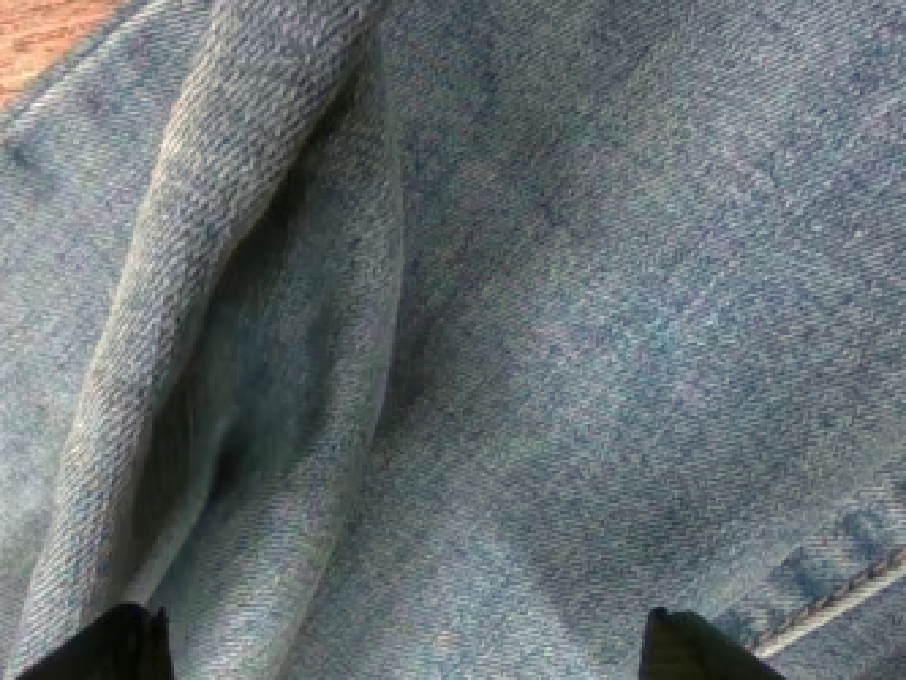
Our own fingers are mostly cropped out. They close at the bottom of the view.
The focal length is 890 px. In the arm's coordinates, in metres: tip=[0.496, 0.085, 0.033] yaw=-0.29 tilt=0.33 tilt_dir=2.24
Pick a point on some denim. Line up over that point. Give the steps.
Denim: at (561, 265)
Where the gripper would land: (479, 497)
Offset right in the image: about 0.010 m
Offset up in the image: about 0.035 m
Image right, in the arm's axes = (cos(yaw), sin(yaw)) = (cos(-0.29), sin(-0.29)) = (0.958, -0.286)
Image up, in the arm's axes = (-sin(yaw), cos(yaw)) = (0.286, 0.958)
Move = offset right * image right + offset up * image up = 0.010 * (0.958, -0.286) + 0.035 * (0.286, 0.958) = (0.020, 0.031) m
New position = tip + move = (0.496, 0.085) + (0.020, 0.031) = (0.516, 0.116) m
Length of the move = sqrt(0.020^2 + 0.031^2) = 0.037 m
Lined up before moving (within 0.02 m)? 0.037 >= 0.02, so no
